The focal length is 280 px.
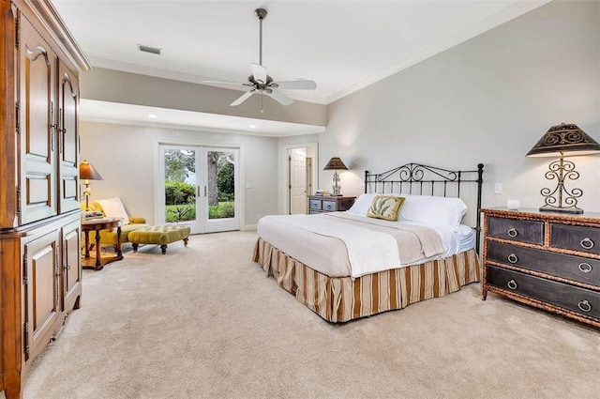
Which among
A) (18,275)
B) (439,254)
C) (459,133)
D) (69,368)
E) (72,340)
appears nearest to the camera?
(18,275)

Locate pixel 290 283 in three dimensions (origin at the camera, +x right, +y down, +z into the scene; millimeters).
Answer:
(-105, 896, 2982)

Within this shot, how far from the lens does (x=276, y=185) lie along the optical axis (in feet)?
24.2

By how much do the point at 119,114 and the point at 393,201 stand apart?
15.8 feet

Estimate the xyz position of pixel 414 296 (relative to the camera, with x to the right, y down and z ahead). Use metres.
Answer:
(1.13, 0.95, 2.76)

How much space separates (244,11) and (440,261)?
11.0 feet

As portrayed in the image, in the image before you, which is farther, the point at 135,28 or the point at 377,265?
the point at 135,28

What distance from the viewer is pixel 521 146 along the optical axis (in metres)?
2.97

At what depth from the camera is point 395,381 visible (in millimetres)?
1670

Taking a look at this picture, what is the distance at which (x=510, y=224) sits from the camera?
2.58 metres

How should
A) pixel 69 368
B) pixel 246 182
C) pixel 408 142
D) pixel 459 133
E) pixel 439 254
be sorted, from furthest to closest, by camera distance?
pixel 246 182 > pixel 408 142 > pixel 459 133 > pixel 439 254 > pixel 69 368

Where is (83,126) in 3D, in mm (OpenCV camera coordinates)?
(-4029, -1363, 5234)

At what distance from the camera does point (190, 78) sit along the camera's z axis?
4.64 meters

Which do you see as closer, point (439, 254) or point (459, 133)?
point (439, 254)

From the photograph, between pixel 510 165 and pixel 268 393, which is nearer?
pixel 268 393

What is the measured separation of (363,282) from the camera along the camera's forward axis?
2.42 meters

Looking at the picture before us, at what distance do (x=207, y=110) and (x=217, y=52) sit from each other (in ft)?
3.82

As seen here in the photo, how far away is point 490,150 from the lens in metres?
3.25

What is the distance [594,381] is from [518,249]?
3.58 ft

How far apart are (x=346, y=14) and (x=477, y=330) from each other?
3284mm

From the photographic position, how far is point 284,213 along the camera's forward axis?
732 cm

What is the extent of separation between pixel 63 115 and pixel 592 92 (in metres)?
4.40

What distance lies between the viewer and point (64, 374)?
1742 mm
